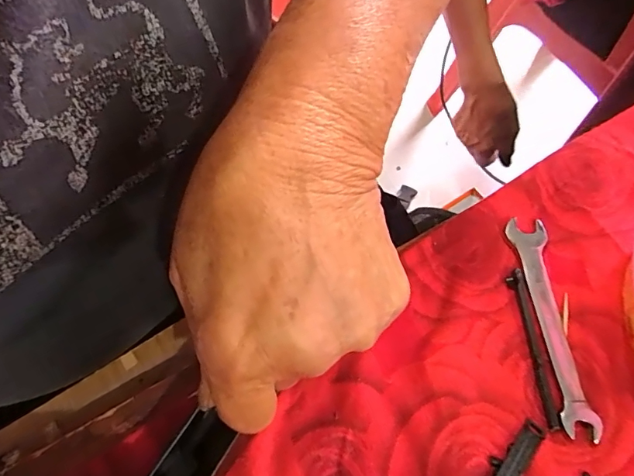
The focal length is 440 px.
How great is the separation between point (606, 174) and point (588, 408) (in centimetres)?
13.9

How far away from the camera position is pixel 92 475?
211mm

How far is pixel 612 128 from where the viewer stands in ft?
0.934

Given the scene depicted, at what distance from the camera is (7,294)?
6.87 inches

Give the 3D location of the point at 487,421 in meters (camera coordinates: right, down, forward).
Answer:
(0.084, 0.091, 0.219)

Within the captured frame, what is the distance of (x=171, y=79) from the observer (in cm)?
17.8

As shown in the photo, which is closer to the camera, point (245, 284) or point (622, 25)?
point (245, 284)

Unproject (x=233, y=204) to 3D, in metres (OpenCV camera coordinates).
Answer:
(-0.027, -0.011, 0.141)

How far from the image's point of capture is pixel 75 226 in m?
0.186

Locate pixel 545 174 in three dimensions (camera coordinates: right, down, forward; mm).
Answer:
(138, -38, 268)

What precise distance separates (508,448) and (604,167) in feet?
0.577

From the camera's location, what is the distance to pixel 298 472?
0.695ft

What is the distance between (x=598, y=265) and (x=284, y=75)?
208 millimetres

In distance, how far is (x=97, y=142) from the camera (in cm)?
17.4

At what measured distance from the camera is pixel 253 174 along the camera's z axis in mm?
140

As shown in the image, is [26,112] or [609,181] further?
[609,181]

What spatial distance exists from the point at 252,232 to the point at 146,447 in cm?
14.4

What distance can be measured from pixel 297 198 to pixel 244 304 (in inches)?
1.48

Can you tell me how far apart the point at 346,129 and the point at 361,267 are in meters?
0.047

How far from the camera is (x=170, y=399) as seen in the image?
22.7cm

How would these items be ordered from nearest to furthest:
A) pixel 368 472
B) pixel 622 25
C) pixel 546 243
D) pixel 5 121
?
pixel 5 121 → pixel 368 472 → pixel 546 243 → pixel 622 25

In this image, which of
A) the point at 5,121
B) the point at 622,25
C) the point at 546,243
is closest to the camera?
the point at 5,121
